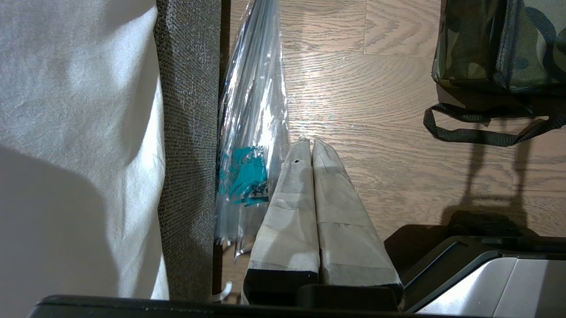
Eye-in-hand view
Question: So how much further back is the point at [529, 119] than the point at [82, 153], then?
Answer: approximately 38.0cm

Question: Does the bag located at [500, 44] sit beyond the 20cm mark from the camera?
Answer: yes

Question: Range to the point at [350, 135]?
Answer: approximately 56.5cm

